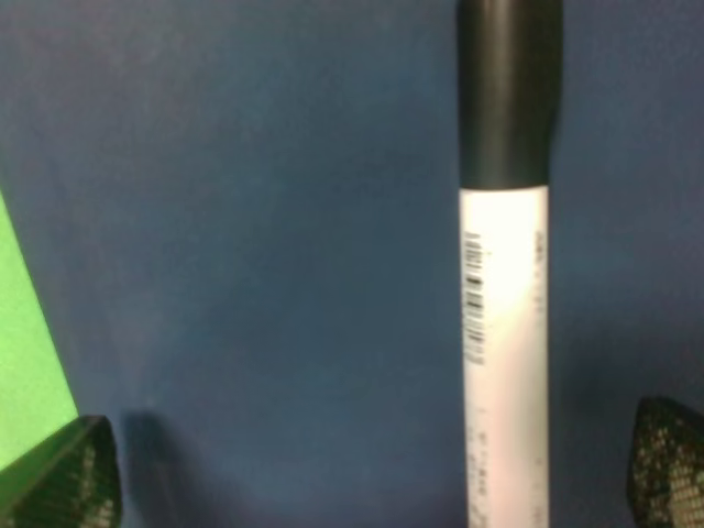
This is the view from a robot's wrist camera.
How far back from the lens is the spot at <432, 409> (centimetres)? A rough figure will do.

Approximately 14 cm.

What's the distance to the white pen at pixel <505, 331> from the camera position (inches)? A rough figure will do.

Approximately 5 in.

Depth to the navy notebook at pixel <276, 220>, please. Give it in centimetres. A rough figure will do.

Approximately 13 cm.

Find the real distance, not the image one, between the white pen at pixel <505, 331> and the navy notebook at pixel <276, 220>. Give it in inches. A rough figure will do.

Approximately 2 in.

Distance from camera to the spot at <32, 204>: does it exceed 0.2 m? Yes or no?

No.

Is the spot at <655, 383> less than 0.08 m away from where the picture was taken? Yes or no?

No.

